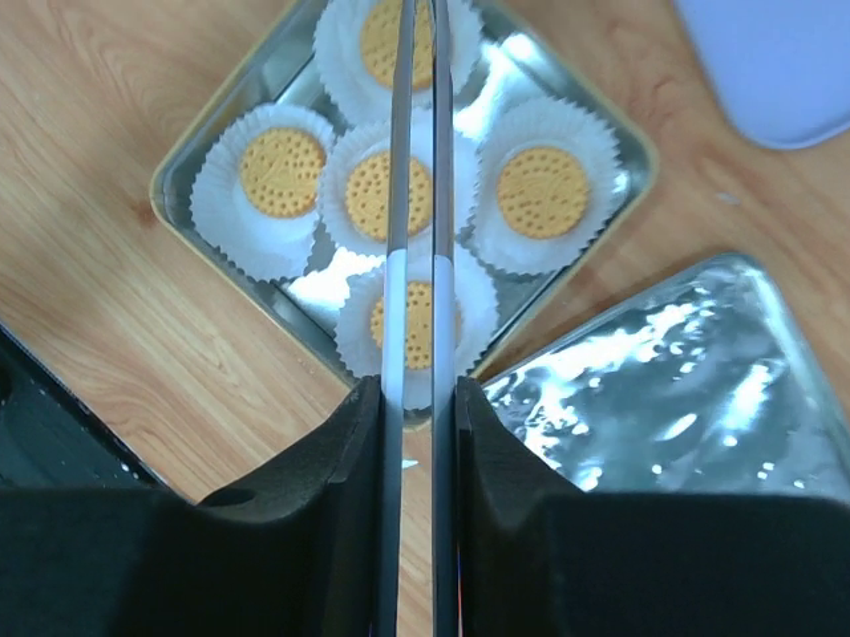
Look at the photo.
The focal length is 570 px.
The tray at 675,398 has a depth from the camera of 320 millimeters.
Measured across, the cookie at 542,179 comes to 47 millimeters.
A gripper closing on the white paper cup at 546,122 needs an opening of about 72 millimeters.
